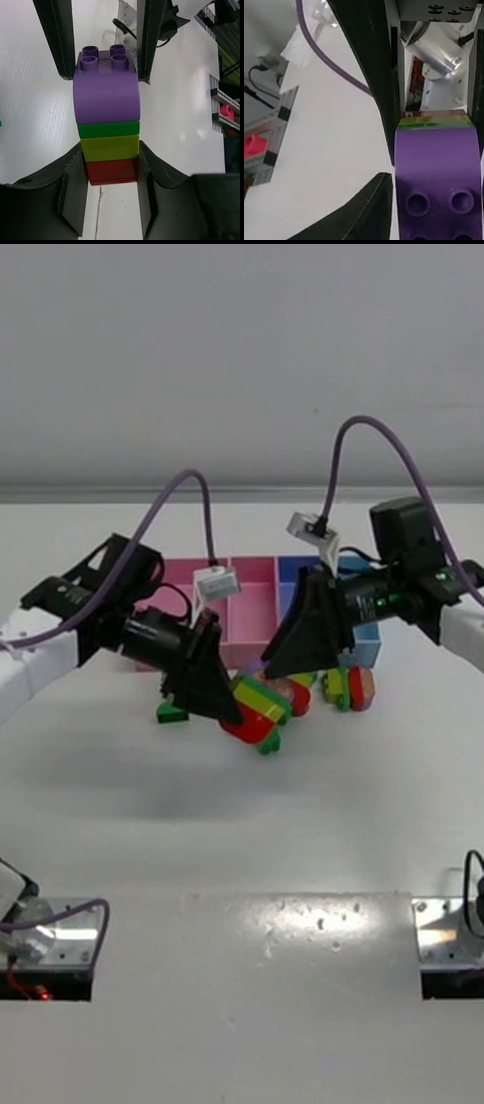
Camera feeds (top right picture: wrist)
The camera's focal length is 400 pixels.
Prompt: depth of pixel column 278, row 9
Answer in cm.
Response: ~123.6 cm

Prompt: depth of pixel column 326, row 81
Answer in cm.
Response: ~86.9 cm

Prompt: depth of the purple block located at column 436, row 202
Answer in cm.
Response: ~14.3 cm

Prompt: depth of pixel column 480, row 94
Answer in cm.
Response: ~16.9 cm

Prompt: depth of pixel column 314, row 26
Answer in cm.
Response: ~100.6 cm

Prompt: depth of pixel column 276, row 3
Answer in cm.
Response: ~121.6 cm

